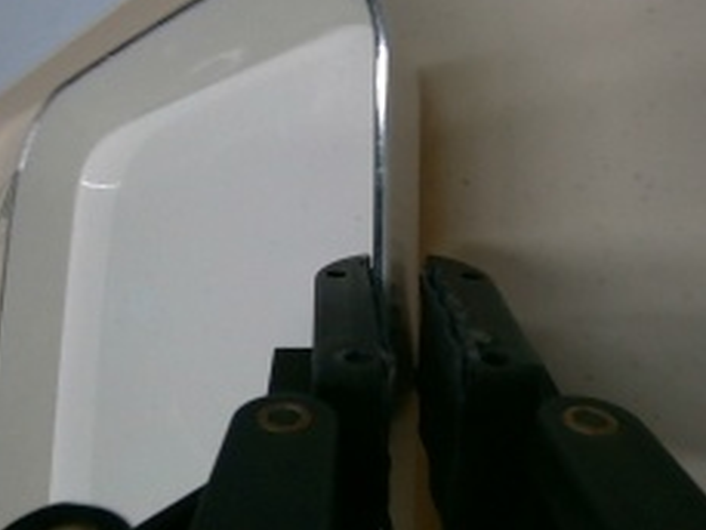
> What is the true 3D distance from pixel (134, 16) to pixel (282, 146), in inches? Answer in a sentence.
The straight-line distance between pixel (134, 16) and pixel (282, 146) is 4.1 in.
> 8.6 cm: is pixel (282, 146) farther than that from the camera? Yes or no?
yes
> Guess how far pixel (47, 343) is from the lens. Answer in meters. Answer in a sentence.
Looking through the camera, pixel (47, 343) is about 0.202 m away.
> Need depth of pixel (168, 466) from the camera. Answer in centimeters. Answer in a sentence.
From the lens, pixel (168, 466) is about 16.8 cm away.
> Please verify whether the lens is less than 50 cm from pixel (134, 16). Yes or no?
yes
